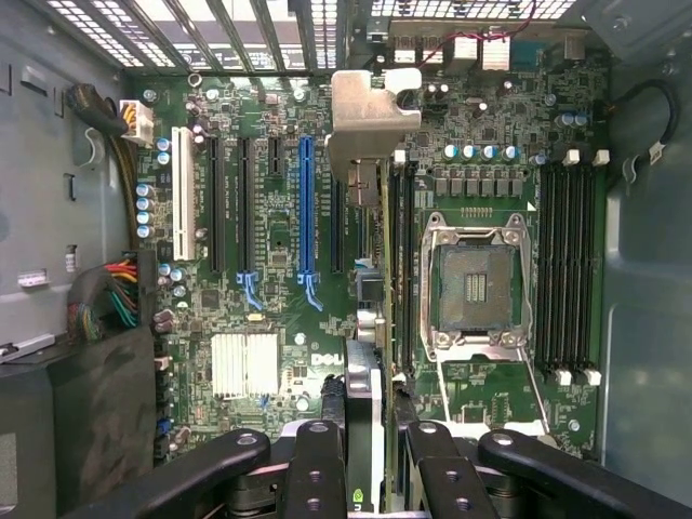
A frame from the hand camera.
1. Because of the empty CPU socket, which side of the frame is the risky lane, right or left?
right
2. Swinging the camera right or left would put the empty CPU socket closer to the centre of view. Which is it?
right
